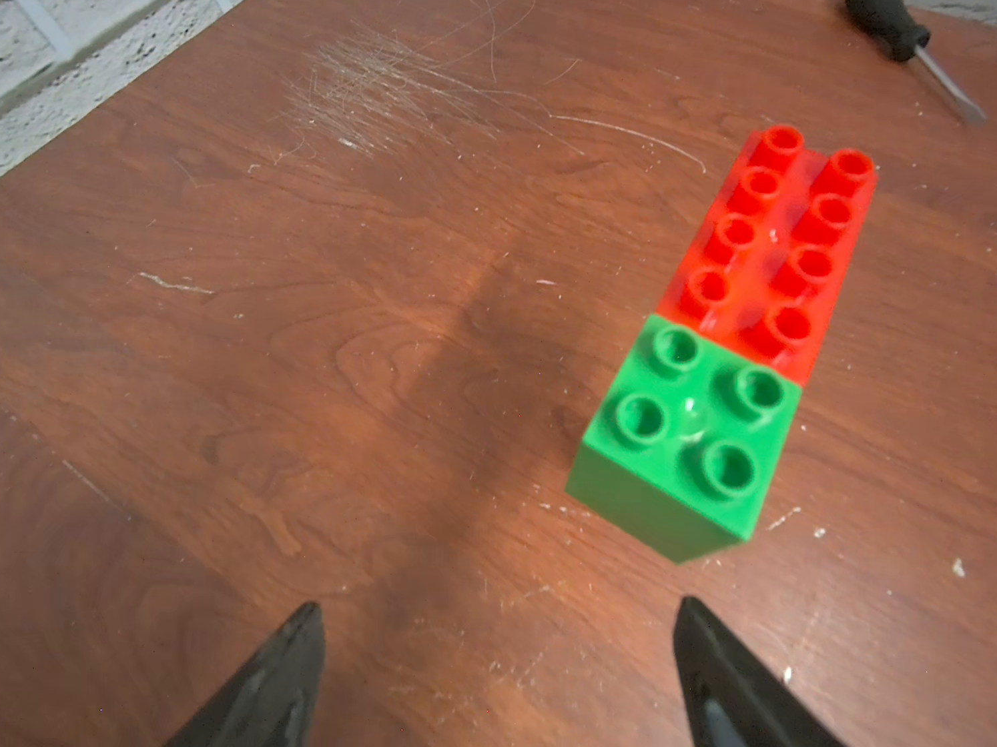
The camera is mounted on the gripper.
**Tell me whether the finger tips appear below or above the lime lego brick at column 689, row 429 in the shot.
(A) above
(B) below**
B

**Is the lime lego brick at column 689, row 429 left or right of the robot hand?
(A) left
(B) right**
B

